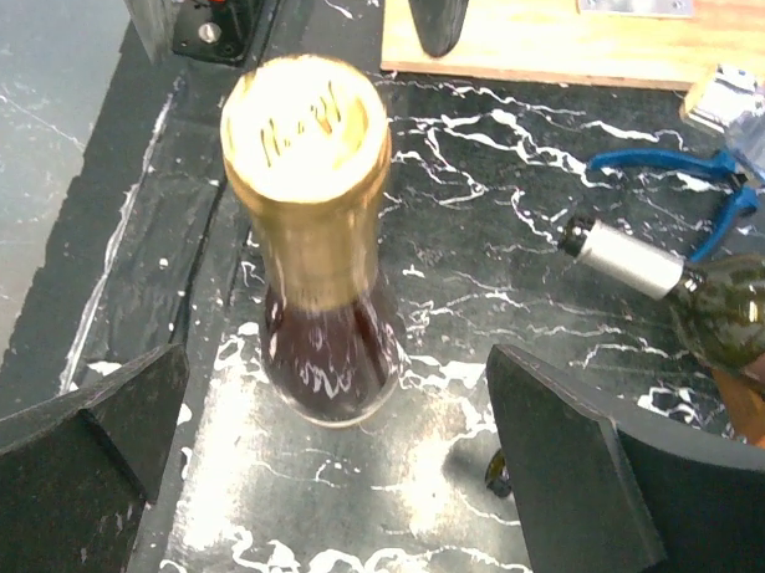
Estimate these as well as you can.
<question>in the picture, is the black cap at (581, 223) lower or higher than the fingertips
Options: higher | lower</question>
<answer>higher</answer>
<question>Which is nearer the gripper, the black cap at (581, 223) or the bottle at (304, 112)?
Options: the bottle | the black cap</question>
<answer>the bottle</answer>
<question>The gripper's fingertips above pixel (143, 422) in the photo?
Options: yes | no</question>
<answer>yes</answer>
